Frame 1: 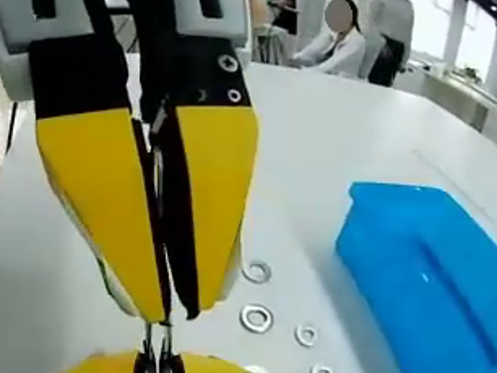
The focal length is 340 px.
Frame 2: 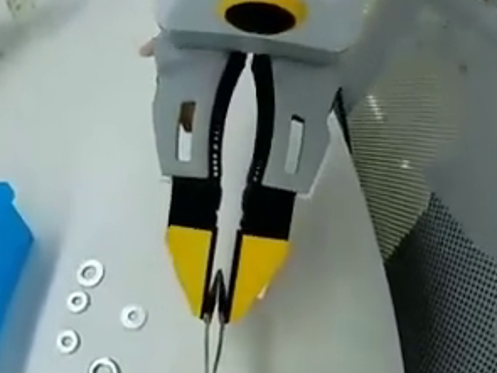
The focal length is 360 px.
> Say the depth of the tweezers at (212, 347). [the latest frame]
~182 millimeters.
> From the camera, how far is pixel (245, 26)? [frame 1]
~92 millimeters.
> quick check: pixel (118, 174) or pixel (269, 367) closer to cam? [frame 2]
Pixel (269, 367).
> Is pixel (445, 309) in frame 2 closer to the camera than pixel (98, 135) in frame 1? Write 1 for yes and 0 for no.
0
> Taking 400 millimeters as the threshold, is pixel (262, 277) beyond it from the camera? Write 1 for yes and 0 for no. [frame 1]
0
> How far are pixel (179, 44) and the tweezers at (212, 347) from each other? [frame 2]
~155 millimeters.
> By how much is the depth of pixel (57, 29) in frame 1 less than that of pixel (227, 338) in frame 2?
120 millimeters.
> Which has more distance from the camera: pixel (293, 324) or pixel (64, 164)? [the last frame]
Pixel (64, 164).
